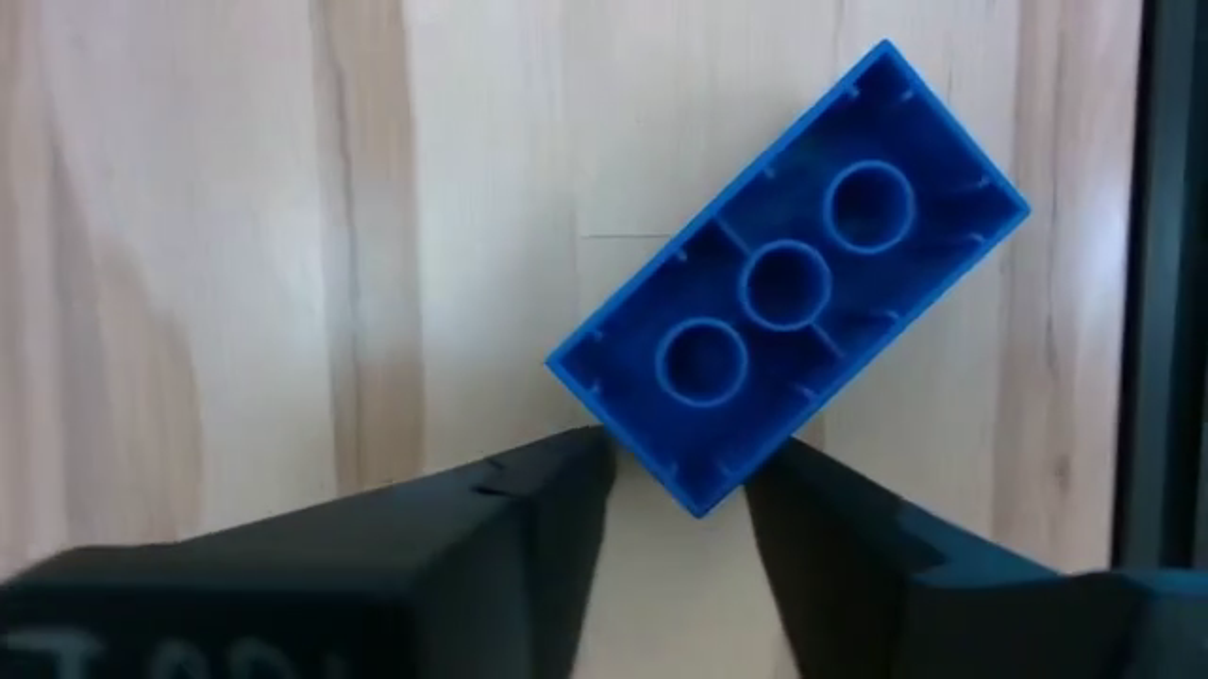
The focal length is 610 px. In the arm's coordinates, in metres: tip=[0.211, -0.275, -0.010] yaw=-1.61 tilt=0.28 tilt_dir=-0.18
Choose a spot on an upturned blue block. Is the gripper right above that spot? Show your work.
Upturned blue block: pixel (793, 283)
Going straight down, the gripper lands at: (666, 451)
Offset right in the image: about 0.013 m
Offset up in the image: about 0.030 m
Image right, in the arm's axes = (cos(yaw), sin(yaw)) = (cos(-1.61), sin(-1.61)) = (-0.039, -0.999)
Image up, in the arm's axes = (-sin(yaw), cos(yaw)) = (0.999, -0.039)
Move = offset right * image right + offset up * image up = 0.013 * (-0.039, -0.999) + 0.030 * (0.999, -0.039) = (0.029, -0.014) m
Target = tip + move = (0.211, -0.275) + (0.029, -0.014) = (0.240, -0.289) m
Distance to move = sqrt(0.029^2 + (-0.014)^2) = 0.032 m
Lined up (within 0.02 m)? 0.032 >= 0.02, so no
